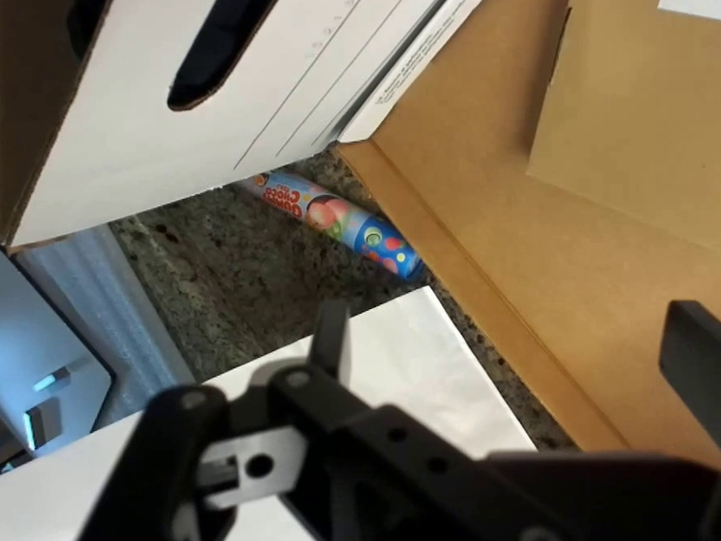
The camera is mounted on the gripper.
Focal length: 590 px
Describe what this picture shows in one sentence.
A robot gripper is over a speckled stone surface where a colourful tube lies between a white box with a handle hole, brown cardboard and a white sheet.
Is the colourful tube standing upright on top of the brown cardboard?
No, it's lying on the stone surface.
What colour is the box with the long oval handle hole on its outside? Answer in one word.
White
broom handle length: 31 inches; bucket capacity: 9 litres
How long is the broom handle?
31 inches
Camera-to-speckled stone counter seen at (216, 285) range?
about 51 cm
